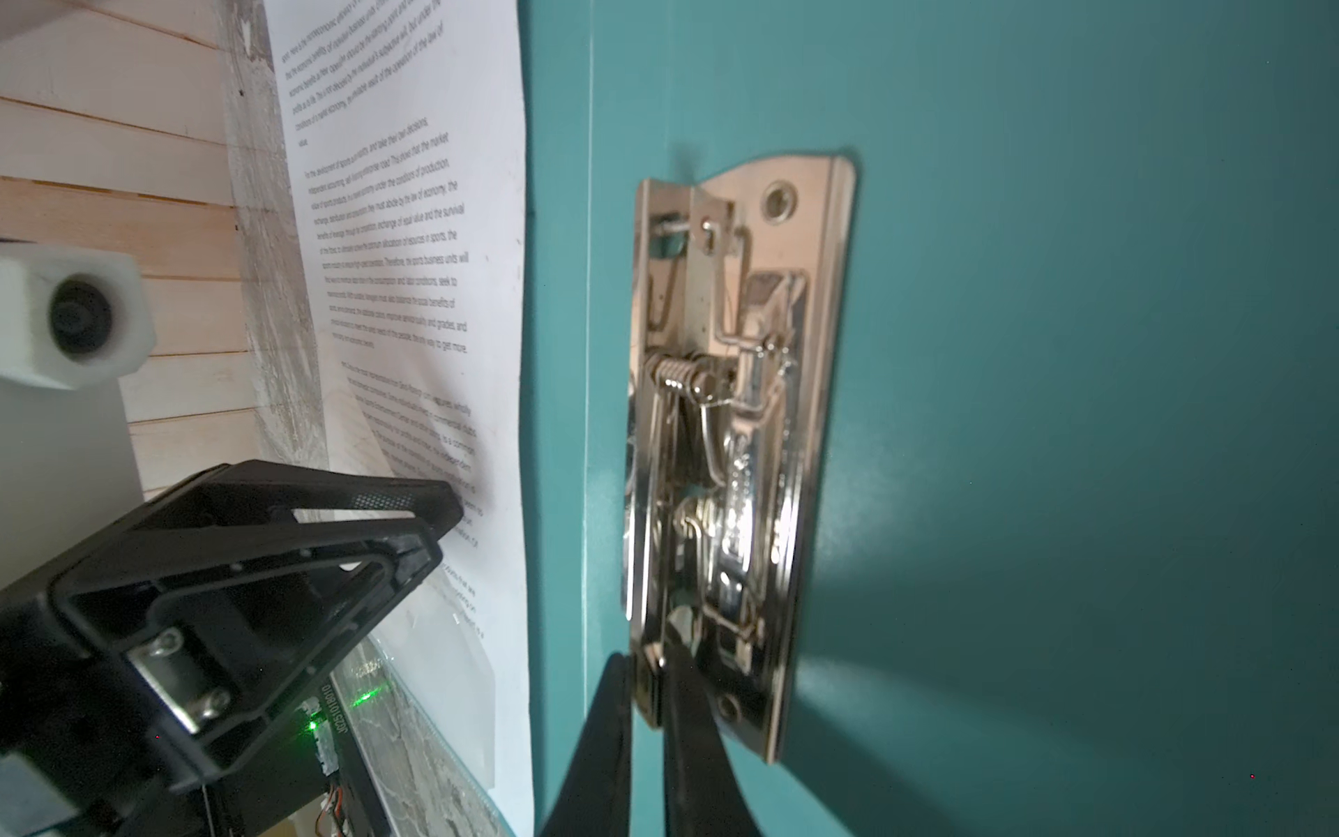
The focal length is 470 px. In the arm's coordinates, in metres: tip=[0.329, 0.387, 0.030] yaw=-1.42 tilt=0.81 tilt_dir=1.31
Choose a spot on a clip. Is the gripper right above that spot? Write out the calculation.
Clip: pixel (731, 434)
Spot straight below the gripper: (675, 645)
Gap right in the image ≈ 0.014 m
Gap up in the image ≈ 0.047 m
Image right, in the arm's axes = (cos(yaw), sin(yaw)) = (cos(-1.42), sin(-1.42)) = (0.150, -0.989)
Image up, in the arm's axes = (-sin(yaw), cos(yaw)) = (0.989, 0.150)
Move = gap right × image right + gap up × image up = 0.014 × (0.150, -0.989) + 0.047 × (0.989, 0.150) = (0.049, -0.007) m
Goal = tip + move = (0.329, 0.387) + (0.049, -0.007) = (0.378, 0.380) m
Length of the move = √(0.049² + (-0.007)²) = 0.049 m
Lined up (within 0.02 m)? 0.049 ≥ 0.02, so no
